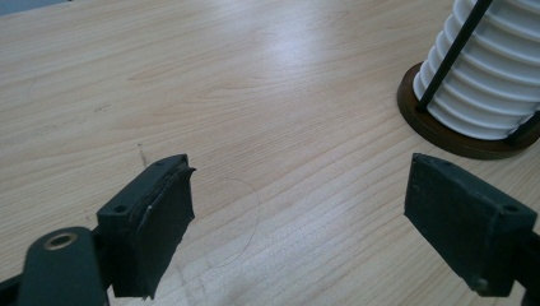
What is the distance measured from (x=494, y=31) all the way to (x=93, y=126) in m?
0.28

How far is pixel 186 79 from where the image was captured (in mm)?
253

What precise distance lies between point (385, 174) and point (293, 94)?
3.98 inches

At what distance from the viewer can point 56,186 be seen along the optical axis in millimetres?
188

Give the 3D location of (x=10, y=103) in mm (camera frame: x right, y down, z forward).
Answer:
(-220, -42, 233)

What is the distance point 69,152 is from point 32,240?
0.217 ft

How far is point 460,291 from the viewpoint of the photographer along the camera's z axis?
15.3 centimetres

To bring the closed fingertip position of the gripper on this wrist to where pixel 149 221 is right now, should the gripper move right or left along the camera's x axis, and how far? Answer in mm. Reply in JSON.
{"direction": "left", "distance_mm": 40}

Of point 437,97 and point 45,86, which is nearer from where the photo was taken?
point 437,97

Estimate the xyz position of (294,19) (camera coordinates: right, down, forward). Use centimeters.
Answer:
(2.8, -15.2, 31.4)

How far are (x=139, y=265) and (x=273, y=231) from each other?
112 millimetres

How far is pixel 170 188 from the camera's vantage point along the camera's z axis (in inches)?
3.16

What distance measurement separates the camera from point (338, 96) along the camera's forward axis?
0.792ft

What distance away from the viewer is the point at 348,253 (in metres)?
0.16

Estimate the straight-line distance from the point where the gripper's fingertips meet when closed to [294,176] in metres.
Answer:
0.08

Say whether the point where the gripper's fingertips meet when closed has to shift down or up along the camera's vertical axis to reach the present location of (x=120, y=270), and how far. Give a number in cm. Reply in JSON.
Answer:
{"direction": "down", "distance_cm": 2.1}

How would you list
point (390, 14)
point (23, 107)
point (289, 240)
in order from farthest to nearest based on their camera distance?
point (390, 14) > point (23, 107) > point (289, 240)

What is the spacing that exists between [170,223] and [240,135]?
5.46 inches

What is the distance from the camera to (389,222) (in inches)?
6.91

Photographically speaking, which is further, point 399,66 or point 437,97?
point 399,66

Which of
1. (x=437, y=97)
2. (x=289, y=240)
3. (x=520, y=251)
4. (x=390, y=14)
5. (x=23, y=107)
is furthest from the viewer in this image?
(x=390, y=14)

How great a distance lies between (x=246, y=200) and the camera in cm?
18.4

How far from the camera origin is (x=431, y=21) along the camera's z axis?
31.4cm

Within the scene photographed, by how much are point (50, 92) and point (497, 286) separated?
31.7 centimetres

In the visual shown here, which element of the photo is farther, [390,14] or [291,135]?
[390,14]

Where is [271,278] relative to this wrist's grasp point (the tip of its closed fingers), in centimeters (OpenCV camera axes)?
(-0.9, 6.3, 4.2)

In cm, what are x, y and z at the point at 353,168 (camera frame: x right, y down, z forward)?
(6.0, 1.1, 19.8)
